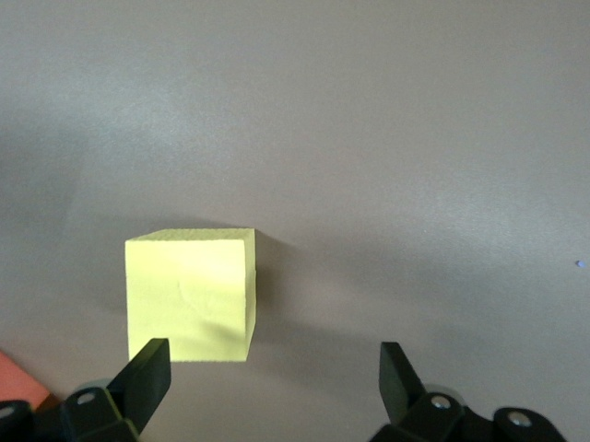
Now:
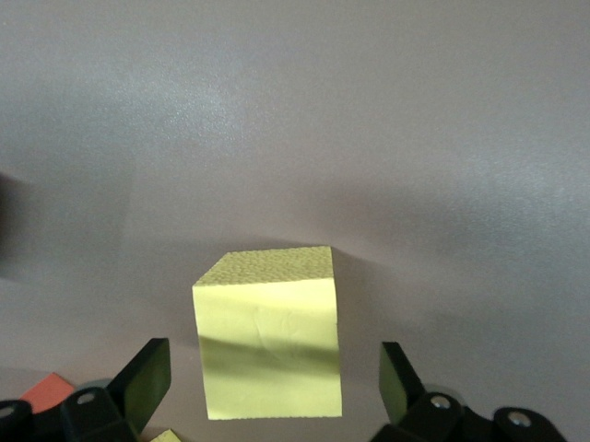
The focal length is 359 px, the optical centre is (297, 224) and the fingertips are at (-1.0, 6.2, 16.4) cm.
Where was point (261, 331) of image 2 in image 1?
[181, 284]
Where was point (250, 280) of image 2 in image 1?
[176, 239]
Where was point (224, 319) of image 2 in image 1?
[150, 271]
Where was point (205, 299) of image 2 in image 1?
[135, 252]
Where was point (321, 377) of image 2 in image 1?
[230, 328]
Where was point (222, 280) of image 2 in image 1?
[152, 239]
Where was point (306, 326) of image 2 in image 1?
[220, 283]
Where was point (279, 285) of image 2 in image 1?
[199, 244]
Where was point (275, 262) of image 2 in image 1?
[202, 234]
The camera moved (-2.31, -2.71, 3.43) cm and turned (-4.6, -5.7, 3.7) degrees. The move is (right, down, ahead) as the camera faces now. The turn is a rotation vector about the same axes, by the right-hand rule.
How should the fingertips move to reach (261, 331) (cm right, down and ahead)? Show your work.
In image 1: (181, 284)
Lens distortion: small
Without the rotation = (181, 284) rotated by (4.6, 5.7, -3.7) degrees = (223, 259)
Parallax in y = 259 − 331 = -72 px
Pixels from centre = 259 − 224 = 35 px
Depth = (focal length × move down − pixels from centre × move ahead) ÷ parallax = (359 × (-2.71) − 35 × 3.43) ÷ (-72) = (-972.89 − 120.05) ÷ (-72) = -1092.94 ÷ (-72) = 15.2 cm
Right of the camera = (x − centre x) × depth ÷ focal length = (261 − 297) × 15.2 ÷ 359 = -1.5 cm
Down from the camera = (y − centre y) × depth ÷ focal length = (331 − 224) × 15.2 ÷ 359 = 4.5 cm
From the fingertips = (right, down, depth) − fingertips = (-1.5, 4.5, 15.2) − (-1.0, 6.2, 16.4) = (-0.5, -1.7, -1.2) cm
Between the fingers? no
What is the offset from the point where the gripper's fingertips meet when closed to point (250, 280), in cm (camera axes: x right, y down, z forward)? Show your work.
In image 1: (176, 239)
Lens distortion: small
Without the rotation = (176, 239) rotated by (4.6, 5.7, -3.7) degrees = (215, 217)
Parallax in y = 217 − 280 = -63 px
Pixels from centre = 217 − 224 = -7 px
Depth = (focal length × move down − pixels from centre × move ahead) ÷ parallax = (359 × (-2.71) − (-7) × 3.43) ÷ (-63) = (-972.89 − (-24.01)) ÷ (-63) = -948.88 ÷ (-63) = 15.1 cm
Right of the camera = (x − centre x) × depth ÷ focal length = (250 − 297) × 15.1 ÷ 359 = -2.0 cm
Down from the camera = (y − centre y) × depth ÷ focal length = (280 − 224) × 15.1 ÷ 359 = 2.4 cm
From the fingertips = (right, down, depth) − fingertips = (-2.0, 2.4, 15.1) − (-1.0, 6.2, 16.4) = (-1.0, -3.8, -1.3) cm
Between the fingers? no
